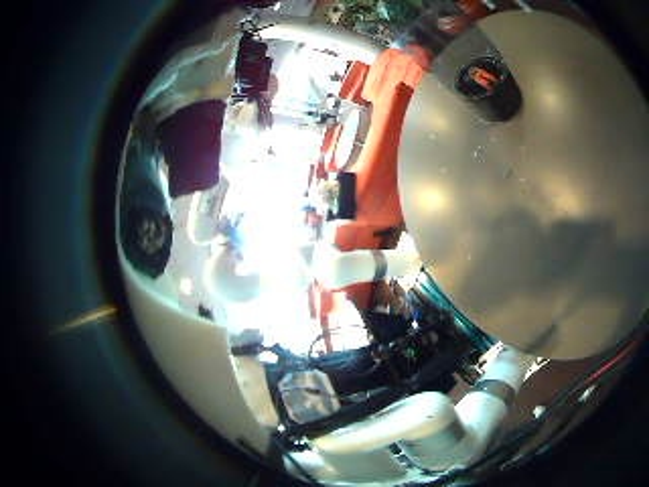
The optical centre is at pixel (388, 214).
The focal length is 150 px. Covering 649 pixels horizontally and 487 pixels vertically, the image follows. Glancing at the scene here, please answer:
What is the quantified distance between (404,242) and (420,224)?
15.0 cm

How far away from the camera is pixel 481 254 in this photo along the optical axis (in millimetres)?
265

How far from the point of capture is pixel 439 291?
418 mm

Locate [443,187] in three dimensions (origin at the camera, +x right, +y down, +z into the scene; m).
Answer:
(0.131, -0.066, 0.358)

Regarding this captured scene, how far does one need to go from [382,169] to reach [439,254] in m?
0.79

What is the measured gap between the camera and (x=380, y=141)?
0.90 metres

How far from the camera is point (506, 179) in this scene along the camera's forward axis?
23.5 cm

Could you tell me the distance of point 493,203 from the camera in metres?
0.25

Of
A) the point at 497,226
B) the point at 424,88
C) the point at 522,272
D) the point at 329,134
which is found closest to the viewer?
the point at 522,272

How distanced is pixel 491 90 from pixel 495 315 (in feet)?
1.31

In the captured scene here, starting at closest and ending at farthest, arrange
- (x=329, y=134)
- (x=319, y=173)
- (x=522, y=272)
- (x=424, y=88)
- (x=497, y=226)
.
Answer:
(x=522, y=272) < (x=497, y=226) < (x=424, y=88) < (x=329, y=134) < (x=319, y=173)

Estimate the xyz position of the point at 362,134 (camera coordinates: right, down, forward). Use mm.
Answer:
(-443, -1264, 2226)

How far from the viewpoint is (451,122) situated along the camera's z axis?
342 mm

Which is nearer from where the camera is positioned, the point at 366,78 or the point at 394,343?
the point at 394,343

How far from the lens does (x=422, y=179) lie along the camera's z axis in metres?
0.42

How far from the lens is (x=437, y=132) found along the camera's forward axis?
1.249ft

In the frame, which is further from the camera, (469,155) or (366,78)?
(366,78)

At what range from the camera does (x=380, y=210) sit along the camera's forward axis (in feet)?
4.09

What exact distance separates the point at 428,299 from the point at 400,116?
38.38 inches

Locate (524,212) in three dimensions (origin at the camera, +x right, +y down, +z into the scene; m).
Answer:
(0.230, -0.004, 0.206)

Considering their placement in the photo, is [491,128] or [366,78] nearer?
[491,128]

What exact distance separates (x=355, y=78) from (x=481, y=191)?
3.44 meters

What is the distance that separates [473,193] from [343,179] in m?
0.99
